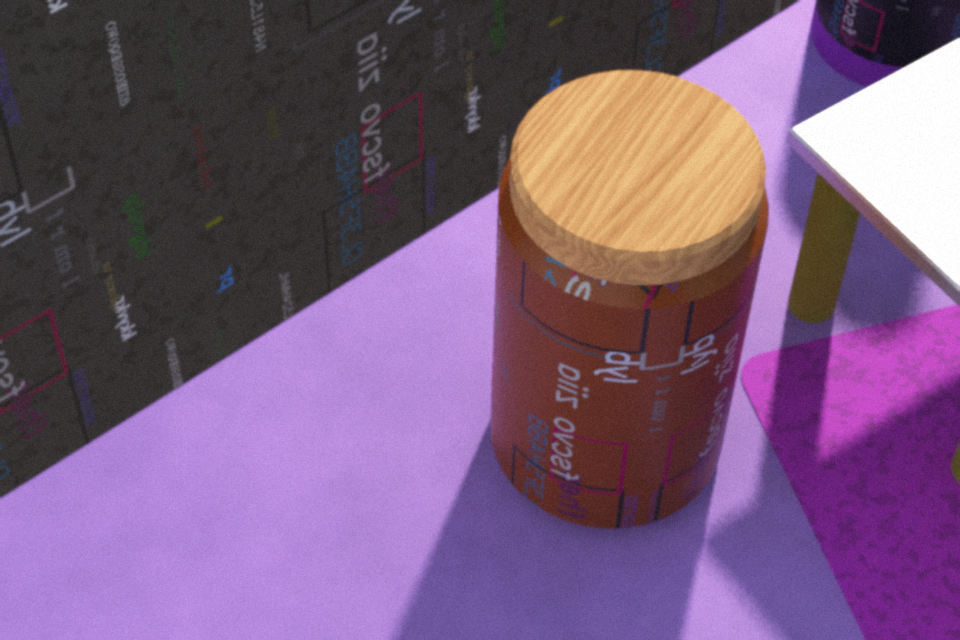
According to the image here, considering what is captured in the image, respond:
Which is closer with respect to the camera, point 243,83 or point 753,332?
point 753,332

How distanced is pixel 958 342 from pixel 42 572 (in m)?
0.341

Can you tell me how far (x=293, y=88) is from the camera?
95.7 centimetres

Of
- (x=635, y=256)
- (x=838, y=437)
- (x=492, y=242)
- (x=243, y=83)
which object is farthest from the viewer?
(x=243, y=83)

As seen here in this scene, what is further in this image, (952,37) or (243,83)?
(243,83)

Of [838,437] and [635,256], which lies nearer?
[635,256]

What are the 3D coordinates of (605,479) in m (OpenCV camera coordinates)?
(0.041, 0.053, 0.640)

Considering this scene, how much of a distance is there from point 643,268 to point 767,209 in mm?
55

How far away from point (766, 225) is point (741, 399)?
0.437 feet

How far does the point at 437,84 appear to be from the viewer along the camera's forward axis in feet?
3.406

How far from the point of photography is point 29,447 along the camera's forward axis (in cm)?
100.3

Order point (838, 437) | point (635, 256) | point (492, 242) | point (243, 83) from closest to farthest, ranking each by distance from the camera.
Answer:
1. point (635, 256)
2. point (838, 437)
3. point (492, 242)
4. point (243, 83)

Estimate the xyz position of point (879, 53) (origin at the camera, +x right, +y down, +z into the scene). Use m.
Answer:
(0.162, -0.108, 0.784)

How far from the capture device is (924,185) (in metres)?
0.635

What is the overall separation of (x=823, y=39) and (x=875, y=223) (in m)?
0.192

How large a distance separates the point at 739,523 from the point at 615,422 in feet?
0.281

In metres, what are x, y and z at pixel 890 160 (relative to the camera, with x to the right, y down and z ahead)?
(0.136, -0.053, 0.642)

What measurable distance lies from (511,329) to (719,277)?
74 millimetres

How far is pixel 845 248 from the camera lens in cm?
69.3

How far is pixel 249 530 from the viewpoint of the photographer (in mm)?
668

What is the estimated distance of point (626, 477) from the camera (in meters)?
0.639

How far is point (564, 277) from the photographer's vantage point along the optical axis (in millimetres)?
569

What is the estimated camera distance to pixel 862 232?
0.754m
